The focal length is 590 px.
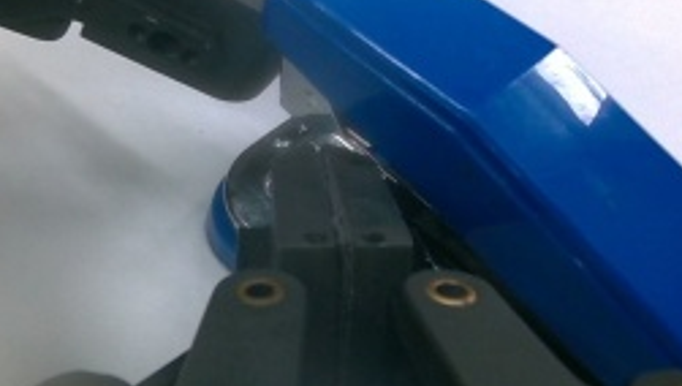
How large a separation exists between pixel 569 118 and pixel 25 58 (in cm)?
14.7

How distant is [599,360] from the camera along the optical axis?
7.7cm

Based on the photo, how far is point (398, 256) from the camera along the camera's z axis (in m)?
0.073

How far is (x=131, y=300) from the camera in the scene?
0.393 feet

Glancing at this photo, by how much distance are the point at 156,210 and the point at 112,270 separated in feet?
0.057

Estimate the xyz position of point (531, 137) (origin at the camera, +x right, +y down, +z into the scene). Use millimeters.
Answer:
(25, -8, 82)

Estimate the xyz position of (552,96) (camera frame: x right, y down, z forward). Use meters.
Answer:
(0.029, -0.013, 0.085)

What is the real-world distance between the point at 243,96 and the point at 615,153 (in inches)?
2.49

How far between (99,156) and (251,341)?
101 mm

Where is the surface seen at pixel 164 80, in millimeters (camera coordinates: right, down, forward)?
(-49, -31, 158)

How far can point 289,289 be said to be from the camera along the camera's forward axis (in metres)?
0.066

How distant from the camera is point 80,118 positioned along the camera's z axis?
0.486 feet

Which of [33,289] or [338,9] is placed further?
[33,289]

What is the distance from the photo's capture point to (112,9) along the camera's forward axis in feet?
0.308

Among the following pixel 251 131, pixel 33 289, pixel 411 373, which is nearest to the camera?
pixel 411 373

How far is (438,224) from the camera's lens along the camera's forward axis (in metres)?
0.086

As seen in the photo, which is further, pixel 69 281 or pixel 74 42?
pixel 74 42

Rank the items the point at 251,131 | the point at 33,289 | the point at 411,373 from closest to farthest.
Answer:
the point at 411,373
the point at 33,289
the point at 251,131

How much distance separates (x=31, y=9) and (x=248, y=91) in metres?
0.042

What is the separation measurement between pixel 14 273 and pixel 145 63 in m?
0.056

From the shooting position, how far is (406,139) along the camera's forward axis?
3.12 inches

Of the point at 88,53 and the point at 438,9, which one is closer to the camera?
the point at 438,9

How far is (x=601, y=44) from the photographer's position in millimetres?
178
